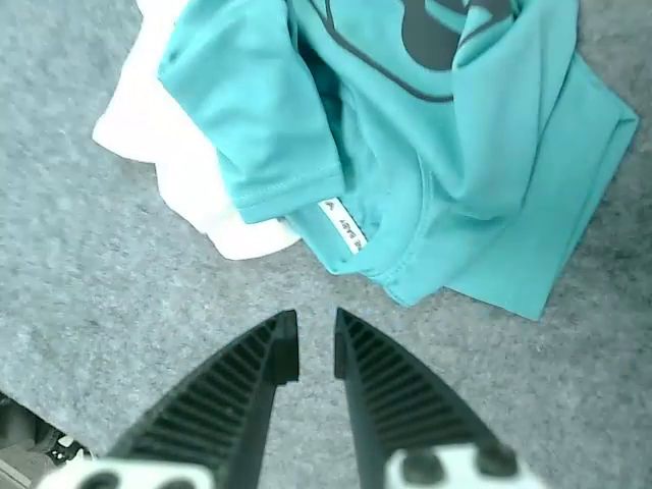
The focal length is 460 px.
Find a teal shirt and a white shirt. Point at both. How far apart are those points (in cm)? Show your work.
Teal shirt: pixel (439, 153), depth ≈ 21.2 cm
White shirt: pixel (152, 132), depth ≈ 25.9 cm
Offset in the image plane ≈ 15.1 cm
Depth offset = 25.9 - 21.2 = 4.7 cm
Straight-line distance = sqrt(offset in the image plane^2 + depth offset^2) = sqrt(15.1^2 + 4.7^2) = 15.8 cm
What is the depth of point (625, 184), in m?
0.225
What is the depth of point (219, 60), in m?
0.204
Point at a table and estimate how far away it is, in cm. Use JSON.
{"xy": [102, 286], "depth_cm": 29.3}
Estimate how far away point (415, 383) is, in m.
0.100
